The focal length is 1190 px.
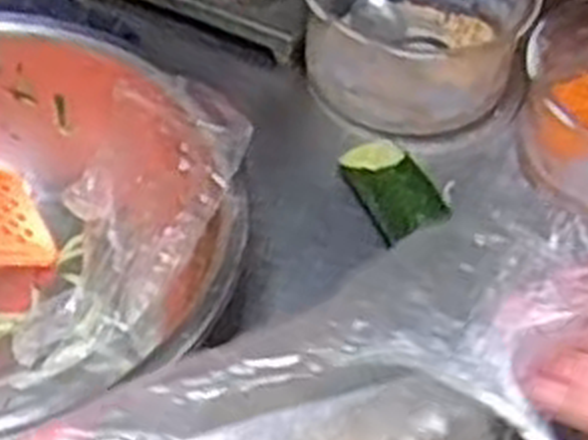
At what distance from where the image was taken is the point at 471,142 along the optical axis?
88.5 cm

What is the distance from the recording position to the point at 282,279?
808mm

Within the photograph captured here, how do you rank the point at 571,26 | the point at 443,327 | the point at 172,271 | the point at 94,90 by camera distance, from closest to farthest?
the point at 443,327, the point at 172,271, the point at 94,90, the point at 571,26

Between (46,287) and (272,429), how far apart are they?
0.36 meters

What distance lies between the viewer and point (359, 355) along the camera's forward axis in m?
0.49

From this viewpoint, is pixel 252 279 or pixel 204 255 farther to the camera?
pixel 252 279

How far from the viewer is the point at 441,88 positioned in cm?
86.0

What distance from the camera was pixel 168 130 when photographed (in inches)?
28.09

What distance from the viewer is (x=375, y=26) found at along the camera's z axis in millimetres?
988

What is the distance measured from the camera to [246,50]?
96.5 cm

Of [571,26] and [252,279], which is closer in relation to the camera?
[252,279]

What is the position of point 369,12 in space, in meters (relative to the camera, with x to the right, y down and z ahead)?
(0.062, -0.171, 0.984)

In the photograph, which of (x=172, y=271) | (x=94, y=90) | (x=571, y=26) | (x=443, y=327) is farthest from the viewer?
(x=571, y=26)

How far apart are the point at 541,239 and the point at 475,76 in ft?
1.12

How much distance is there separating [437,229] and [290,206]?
34.3 centimetres

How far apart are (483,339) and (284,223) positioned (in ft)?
1.22

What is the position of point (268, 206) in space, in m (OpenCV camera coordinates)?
(-0.019, -0.010, 0.869)

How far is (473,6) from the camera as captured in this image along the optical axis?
970 mm

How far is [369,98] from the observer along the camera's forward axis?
88.0 centimetres

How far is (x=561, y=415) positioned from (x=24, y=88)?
1.457 ft

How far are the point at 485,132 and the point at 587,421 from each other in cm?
38.4

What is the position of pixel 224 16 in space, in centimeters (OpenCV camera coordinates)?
(-5.7, -16.5, 96.7)
